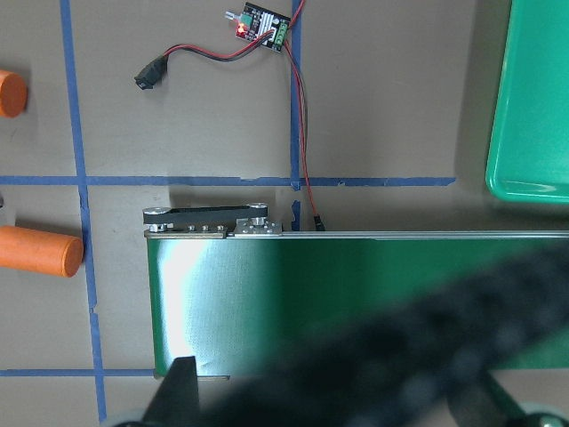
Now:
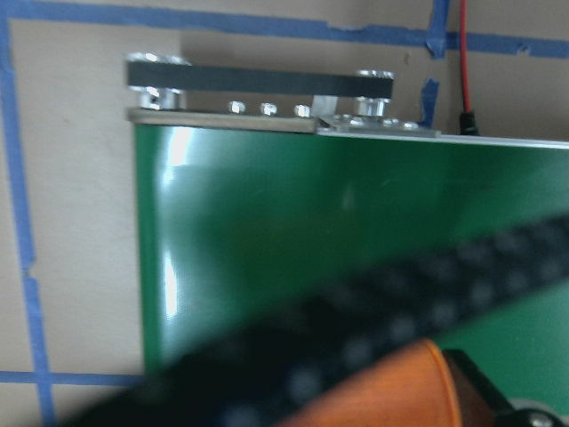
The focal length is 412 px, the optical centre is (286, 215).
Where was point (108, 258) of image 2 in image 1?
[135, 300]
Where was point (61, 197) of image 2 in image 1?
[111, 269]
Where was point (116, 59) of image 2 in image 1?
[138, 200]
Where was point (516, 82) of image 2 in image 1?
[340, 198]
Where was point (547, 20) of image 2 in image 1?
[351, 168]
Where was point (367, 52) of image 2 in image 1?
[261, 190]
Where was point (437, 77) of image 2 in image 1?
[299, 199]
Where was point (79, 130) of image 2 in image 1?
[120, 235]
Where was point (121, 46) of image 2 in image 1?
[140, 195]
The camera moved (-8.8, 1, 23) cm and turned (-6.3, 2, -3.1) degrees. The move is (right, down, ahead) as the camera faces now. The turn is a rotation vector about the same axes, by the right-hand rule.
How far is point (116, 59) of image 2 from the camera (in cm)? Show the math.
Same point in image 1: (138, 200)
Lens distortion: small
Without the rotation = (138, 200) rotated by (6.3, -2, 3.1) degrees = (122, 145)
Disparity in y = 145 - 59 = 86 px
Pixels from centre = 145 - 215 = -70 px
Depth = (focal length * move down - pixels from centre * move ahead) / disparity = (412 * 1 - (-70) * 23) / 86 = (412 - (-1610)) / 86 = 2022 / 86 = 23.5 cm
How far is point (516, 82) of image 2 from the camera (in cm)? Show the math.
Same point in image 1: (340, 198)
Lens distortion: small
Without the rotation = (340, 198) rotated by (6.3, -2, 3.1) degrees = (328, 155)
Disparity in x = 328 - 516 = -188 px
Pixels from centre = 328 - 286 = 42 px
Depth = (focal length * move right - pixels from centre * move ahead) / disparity = (412 * (-8.8) - 42 * 23) / (-188) = (-3625.6 - 966) / (-188) = -4591.6 / (-188) = 24.4 cm
